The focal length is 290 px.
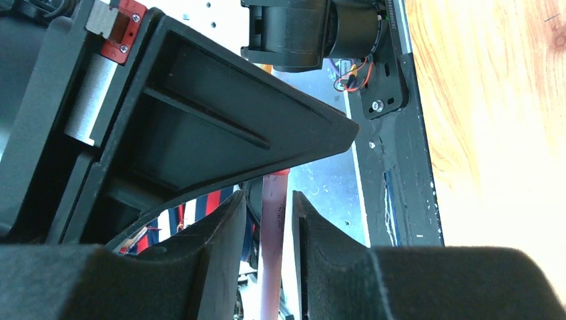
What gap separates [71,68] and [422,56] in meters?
0.289

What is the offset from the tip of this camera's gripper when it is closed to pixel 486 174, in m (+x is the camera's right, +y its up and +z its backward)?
(0.172, 0.007, -0.079)

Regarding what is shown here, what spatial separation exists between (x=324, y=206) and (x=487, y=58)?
0.335 metres

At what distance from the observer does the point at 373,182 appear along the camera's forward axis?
0.367 metres

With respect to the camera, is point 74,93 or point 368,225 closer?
point 74,93

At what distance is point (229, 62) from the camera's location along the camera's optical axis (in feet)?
0.325

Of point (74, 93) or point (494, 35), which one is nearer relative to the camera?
point (74, 93)

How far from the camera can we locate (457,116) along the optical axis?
0.814 ft

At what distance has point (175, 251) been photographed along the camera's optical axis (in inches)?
2.72

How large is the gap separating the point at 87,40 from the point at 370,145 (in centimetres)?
32.7

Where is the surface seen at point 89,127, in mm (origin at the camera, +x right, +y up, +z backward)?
(-62, 10, -93)

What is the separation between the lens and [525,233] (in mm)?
205

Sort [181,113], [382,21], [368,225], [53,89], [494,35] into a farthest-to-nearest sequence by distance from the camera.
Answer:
1. [368,225]
2. [382,21]
3. [494,35]
4. [181,113]
5. [53,89]

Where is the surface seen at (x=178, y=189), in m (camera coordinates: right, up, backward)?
(-0.039, -0.012, -0.110)

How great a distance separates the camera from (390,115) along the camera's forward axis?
1.071 feet

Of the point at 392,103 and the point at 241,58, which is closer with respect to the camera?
the point at 241,58

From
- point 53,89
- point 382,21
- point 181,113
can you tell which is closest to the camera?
point 53,89

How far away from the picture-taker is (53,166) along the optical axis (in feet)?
0.307

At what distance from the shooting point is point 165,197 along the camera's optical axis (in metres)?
0.105

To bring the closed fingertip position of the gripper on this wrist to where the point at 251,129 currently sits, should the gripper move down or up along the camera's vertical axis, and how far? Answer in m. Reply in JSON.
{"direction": "up", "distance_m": 0.031}

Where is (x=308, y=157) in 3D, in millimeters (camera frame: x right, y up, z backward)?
(11, 0, -115)

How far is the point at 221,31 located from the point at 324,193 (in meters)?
0.314

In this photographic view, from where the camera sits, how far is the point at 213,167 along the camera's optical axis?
0.111 m

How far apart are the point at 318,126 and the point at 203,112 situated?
4.3 cm

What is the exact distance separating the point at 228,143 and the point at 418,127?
9.54 inches

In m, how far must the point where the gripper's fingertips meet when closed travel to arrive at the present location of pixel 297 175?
0.464

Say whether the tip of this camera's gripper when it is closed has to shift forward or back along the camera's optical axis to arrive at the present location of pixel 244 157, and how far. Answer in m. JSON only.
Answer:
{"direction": "back", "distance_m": 0.038}
